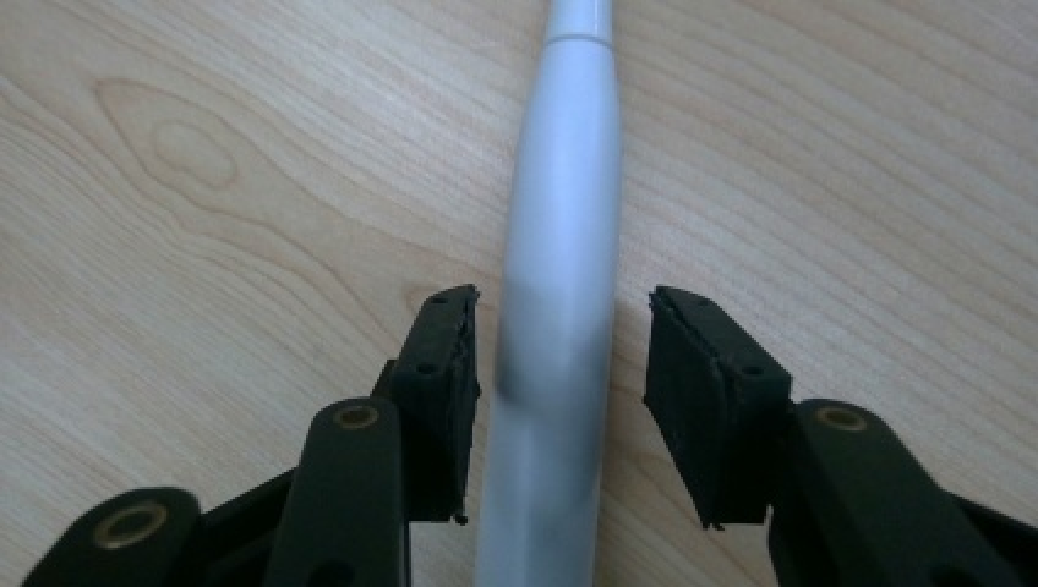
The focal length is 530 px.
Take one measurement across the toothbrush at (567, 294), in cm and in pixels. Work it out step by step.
Actual span ≈ 2.3 cm
Edges: (503, 290), (613, 298)
Span in pixels = sqrt((613 - 503)^2 + (298 - 290)^2) = 110 px
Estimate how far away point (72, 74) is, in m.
0.138
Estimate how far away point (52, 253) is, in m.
0.136
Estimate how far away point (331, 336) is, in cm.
13.1
